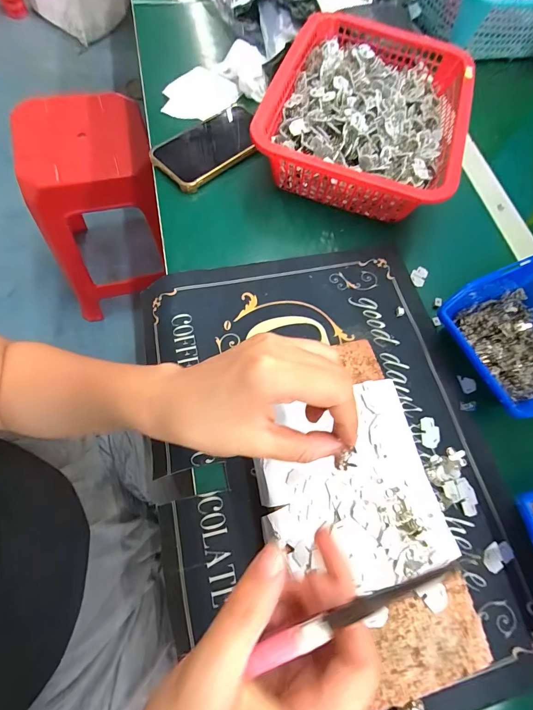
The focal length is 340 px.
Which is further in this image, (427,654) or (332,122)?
(332,122)

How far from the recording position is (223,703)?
127mm

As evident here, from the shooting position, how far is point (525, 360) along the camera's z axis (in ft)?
1.034

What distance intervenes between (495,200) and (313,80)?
27.0 centimetres

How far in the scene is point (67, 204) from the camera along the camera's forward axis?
766 mm

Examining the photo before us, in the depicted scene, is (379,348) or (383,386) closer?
(383,386)

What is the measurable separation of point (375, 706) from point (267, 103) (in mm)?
502

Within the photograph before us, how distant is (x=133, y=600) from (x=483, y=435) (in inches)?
14.97

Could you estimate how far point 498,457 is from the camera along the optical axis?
0.971 ft

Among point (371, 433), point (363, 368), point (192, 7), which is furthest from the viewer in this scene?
point (192, 7)

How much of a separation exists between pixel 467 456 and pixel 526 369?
0.322 ft

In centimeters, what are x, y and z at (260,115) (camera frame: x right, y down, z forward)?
(-0.6, -24.8, 35.1)

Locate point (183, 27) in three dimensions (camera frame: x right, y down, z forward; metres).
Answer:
(-0.141, -0.559, 0.577)

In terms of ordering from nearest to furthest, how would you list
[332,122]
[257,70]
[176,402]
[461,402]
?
[176,402] < [461,402] < [332,122] < [257,70]

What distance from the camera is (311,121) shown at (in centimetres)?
37.3

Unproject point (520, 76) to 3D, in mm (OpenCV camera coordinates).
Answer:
(445, -488, 591)

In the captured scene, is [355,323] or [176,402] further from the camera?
[355,323]

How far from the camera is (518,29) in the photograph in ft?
1.755

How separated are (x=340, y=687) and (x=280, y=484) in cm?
11.1

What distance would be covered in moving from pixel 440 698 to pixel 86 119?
1135 mm

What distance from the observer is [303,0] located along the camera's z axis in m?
0.444

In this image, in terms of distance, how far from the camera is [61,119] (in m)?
0.813

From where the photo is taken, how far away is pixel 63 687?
0.281 m
